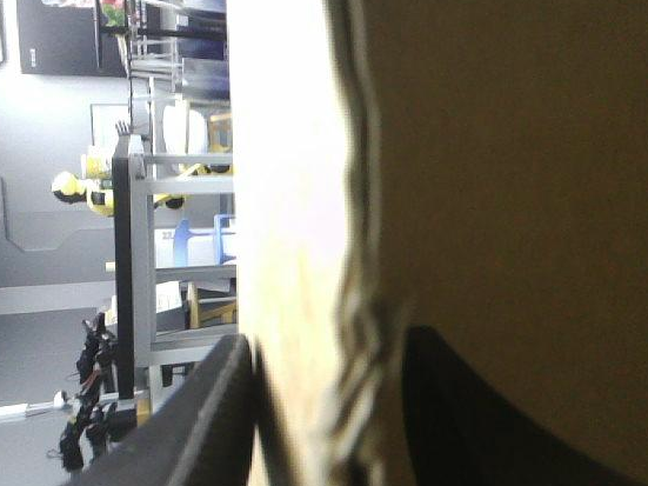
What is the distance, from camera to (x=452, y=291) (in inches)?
4.70

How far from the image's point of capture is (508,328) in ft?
0.401

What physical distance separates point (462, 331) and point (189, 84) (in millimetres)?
2252

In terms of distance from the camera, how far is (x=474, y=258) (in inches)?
4.72

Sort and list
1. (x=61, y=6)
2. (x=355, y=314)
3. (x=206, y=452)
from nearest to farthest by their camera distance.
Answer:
(x=206, y=452) → (x=355, y=314) → (x=61, y=6)

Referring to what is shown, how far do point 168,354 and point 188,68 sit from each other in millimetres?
1059

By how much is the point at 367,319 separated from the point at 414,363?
0.54 inches

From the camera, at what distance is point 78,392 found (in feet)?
6.804

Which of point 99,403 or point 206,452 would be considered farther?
point 99,403

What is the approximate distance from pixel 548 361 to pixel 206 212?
5166mm

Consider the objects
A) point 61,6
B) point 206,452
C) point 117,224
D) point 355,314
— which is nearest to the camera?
point 206,452

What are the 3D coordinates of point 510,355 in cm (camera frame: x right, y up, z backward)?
(3.9, -2.3, -12.3)

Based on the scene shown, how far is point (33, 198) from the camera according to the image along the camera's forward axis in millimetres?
5369

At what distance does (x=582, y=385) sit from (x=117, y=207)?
1812mm

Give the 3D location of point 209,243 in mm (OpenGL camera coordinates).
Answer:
(-940, 1, -4791)

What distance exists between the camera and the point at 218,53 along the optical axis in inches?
94.44

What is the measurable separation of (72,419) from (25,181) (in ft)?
13.429

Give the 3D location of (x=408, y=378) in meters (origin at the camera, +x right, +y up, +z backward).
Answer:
(0.016, -0.025, -0.111)

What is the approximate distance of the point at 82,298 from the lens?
5.733 meters

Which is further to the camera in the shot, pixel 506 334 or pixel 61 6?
pixel 61 6

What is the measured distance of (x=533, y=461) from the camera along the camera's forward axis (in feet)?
0.237

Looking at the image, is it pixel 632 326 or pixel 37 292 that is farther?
pixel 37 292

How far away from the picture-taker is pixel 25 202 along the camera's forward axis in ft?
17.584
